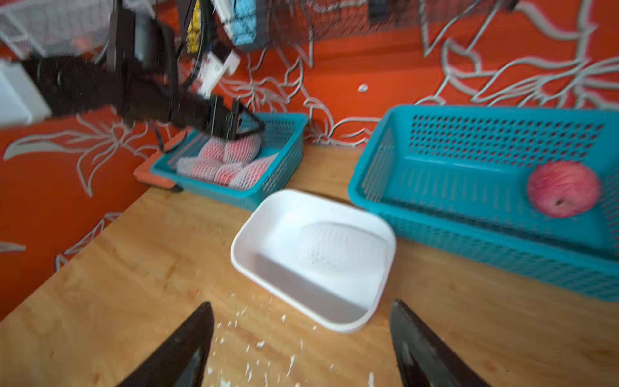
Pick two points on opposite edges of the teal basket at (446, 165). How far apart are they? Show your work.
Actual size ≈ 24.8 cm
Opposite edges: (483, 262), (487, 107)
Size in the image = √((487 - 483)² + (262 - 107)²) = 155 px
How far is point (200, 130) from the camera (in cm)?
39.5
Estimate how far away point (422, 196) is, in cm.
41.8
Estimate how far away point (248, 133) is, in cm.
40.7
